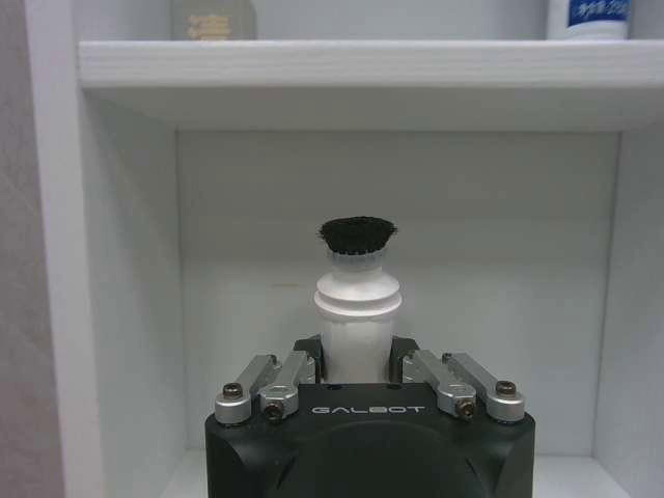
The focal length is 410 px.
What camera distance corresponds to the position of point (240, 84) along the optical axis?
0.147m

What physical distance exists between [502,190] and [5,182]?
29.9cm

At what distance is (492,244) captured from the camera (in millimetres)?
230

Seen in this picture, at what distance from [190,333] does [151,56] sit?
154 mm

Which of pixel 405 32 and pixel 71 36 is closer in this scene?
pixel 71 36

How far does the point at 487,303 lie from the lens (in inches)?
9.23

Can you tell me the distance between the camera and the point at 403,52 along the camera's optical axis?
0.143m

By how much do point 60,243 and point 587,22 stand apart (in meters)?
0.235

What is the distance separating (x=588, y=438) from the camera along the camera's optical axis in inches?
9.44

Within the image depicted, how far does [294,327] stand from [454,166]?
0.130 metres

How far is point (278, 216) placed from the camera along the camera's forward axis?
9.13 inches

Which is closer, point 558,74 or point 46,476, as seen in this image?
point 558,74

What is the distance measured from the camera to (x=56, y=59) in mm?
142

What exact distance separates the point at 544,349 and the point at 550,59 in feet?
0.530

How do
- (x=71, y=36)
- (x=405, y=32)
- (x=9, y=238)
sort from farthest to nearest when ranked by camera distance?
1. (x=9, y=238)
2. (x=405, y=32)
3. (x=71, y=36)

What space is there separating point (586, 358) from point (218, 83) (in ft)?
0.794

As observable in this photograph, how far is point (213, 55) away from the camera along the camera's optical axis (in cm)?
14.5

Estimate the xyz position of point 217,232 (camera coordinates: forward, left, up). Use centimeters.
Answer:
(23.3, 6.6, 1.3)

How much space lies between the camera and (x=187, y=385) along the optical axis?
0.244 m

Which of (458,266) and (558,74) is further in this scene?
(458,266)

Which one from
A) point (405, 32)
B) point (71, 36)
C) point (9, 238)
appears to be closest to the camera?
point (71, 36)

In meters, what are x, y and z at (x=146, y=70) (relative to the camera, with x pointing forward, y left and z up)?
(0.145, 0.067, 0.067)

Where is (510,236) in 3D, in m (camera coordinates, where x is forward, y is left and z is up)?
(0.229, -0.100, 0.011)
